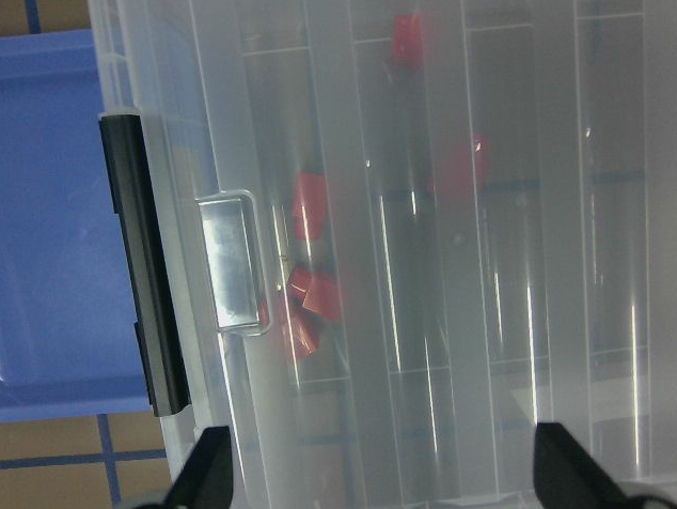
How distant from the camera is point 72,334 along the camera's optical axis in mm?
461

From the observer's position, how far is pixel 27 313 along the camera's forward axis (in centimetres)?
45.7

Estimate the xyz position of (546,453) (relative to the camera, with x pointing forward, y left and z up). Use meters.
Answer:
(0.136, -0.057, -0.055)

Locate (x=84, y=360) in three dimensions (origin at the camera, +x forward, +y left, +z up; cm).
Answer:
(46.6, 23.8, -10.0)

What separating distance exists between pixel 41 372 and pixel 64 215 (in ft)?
0.501

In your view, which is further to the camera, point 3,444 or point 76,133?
point 3,444

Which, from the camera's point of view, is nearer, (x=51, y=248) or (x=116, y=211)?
(x=116, y=211)

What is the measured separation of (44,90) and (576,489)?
1.570 feet

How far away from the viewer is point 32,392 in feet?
1.520

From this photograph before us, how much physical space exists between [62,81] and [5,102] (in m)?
0.053

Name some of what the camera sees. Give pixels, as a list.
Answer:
- lid handle (233,265)

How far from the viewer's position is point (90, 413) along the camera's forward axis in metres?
0.455

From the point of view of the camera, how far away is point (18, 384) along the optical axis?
467mm

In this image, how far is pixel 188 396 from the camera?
29.9 cm

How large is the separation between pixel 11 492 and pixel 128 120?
44.0 cm

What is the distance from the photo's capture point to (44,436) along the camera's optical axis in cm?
48.2

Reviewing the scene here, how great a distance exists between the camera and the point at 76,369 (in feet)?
1.534

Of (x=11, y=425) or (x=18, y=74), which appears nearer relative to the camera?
(x=18, y=74)
